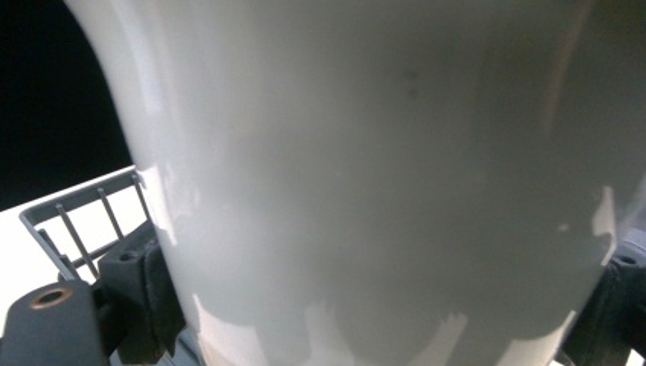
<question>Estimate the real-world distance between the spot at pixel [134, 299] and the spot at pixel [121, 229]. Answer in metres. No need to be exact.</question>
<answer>0.18 m</answer>
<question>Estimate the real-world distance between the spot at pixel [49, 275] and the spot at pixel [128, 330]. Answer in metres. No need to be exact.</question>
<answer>0.27 m</answer>
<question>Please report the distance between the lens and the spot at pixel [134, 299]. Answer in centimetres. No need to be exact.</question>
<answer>7 cm</answer>
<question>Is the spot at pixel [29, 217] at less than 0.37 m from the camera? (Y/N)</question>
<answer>Y</answer>
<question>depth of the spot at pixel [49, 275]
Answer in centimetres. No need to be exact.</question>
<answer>26 cm</answer>
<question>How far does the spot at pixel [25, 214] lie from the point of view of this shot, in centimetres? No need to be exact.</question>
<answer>17 cm</answer>
